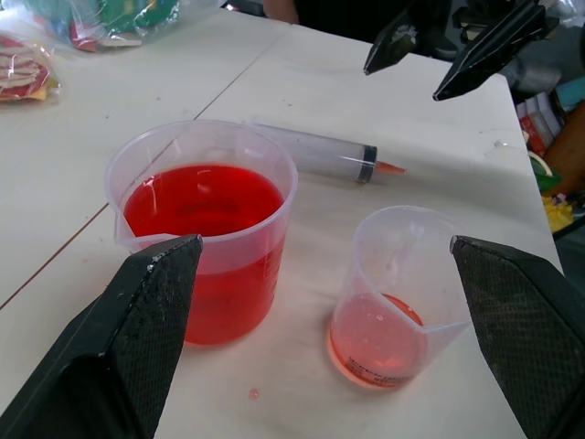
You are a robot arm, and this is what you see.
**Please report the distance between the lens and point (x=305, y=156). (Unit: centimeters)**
About 33.2 centimeters.

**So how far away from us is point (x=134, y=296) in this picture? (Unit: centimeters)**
About 6.4 centimeters.

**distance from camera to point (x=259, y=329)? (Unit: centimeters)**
About 22.0 centimeters.

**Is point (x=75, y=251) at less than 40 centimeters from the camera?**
Yep.

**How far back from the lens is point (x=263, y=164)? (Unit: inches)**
About 8.0 inches.

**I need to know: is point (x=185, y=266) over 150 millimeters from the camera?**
Nope.

